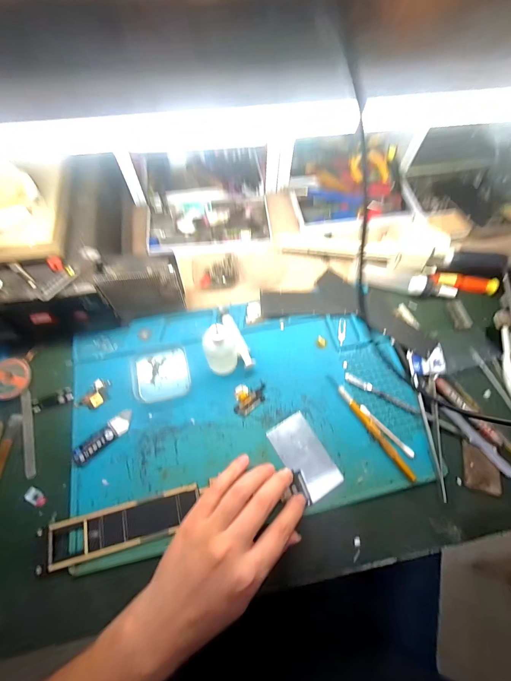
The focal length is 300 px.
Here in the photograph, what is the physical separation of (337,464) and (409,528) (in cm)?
8.6

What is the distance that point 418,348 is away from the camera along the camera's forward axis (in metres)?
0.358

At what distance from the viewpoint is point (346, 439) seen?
322mm

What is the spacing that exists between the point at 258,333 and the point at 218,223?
0.619 feet

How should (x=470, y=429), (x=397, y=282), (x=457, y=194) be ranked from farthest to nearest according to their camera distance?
1. (x=457, y=194)
2. (x=397, y=282)
3. (x=470, y=429)

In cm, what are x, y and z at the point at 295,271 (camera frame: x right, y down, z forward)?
(5.5, -9.5, 40.7)

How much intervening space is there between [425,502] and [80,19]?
608 millimetres

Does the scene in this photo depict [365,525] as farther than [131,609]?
Yes

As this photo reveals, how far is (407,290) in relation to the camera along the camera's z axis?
40.0 centimetres

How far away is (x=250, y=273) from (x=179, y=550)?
1.017 ft

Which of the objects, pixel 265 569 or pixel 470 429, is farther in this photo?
pixel 470 429

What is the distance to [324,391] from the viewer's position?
0.342 metres

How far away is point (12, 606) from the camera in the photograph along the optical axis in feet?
0.829

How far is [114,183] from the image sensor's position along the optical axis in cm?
38.9

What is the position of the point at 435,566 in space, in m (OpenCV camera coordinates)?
(0.312, 0.392, 0.515)

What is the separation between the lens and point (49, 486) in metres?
0.295

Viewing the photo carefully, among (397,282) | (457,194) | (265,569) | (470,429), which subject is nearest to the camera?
(265,569)

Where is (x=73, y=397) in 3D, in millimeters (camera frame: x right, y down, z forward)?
(-204, 63, 331)

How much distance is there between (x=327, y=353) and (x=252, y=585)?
23.6cm

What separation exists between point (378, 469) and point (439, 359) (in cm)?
15.1

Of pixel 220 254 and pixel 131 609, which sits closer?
pixel 131 609

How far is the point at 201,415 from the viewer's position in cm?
32.7

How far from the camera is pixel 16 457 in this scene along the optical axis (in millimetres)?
303
